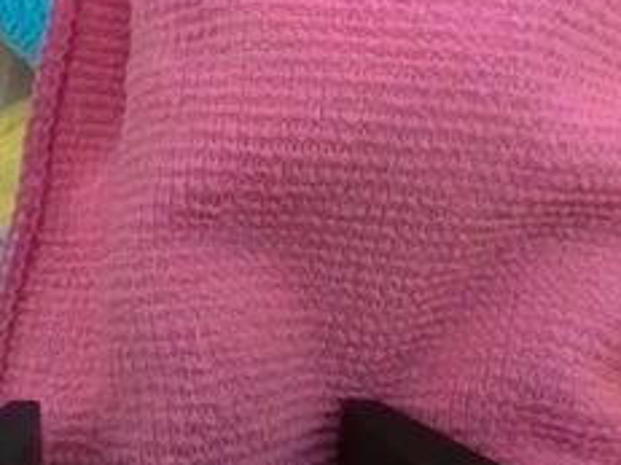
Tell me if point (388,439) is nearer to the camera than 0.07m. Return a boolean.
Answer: false
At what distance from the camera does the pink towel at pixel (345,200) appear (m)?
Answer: 0.103m
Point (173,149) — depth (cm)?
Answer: 10.2cm
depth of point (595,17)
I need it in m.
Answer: 0.115m
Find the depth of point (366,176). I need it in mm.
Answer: 103mm
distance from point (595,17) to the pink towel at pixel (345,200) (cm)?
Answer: 3.8cm
